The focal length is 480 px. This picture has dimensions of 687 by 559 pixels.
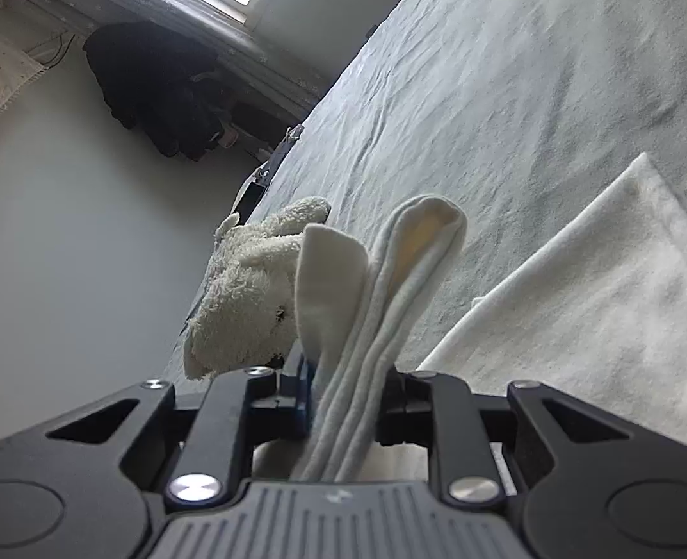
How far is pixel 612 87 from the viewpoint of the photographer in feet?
0.754

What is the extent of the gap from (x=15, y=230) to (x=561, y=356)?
2288 mm

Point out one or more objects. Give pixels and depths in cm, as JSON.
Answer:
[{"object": "white garment", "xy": [620, 336], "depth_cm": 14.8}, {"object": "bed", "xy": [556, 35], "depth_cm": 31.4}]

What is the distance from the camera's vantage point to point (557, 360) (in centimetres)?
17.3

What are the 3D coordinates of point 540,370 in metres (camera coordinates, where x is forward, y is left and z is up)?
(0.179, -0.079, -0.038)

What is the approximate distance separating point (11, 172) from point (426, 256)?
2452 millimetres

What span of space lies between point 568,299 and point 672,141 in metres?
0.093

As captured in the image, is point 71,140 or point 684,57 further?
point 71,140

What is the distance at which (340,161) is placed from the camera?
746 mm

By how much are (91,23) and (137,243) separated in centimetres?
141.5

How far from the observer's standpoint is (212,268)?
1.939 feet

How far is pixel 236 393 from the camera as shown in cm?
9.2

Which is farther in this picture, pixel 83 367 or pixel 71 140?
pixel 71 140

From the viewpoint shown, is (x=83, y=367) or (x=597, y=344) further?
(x=83, y=367)

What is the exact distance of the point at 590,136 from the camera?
234 millimetres

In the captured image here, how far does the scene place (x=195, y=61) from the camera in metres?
2.217

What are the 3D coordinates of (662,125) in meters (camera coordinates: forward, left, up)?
(0.185, -0.157, 0.071)

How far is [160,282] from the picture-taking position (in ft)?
7.030
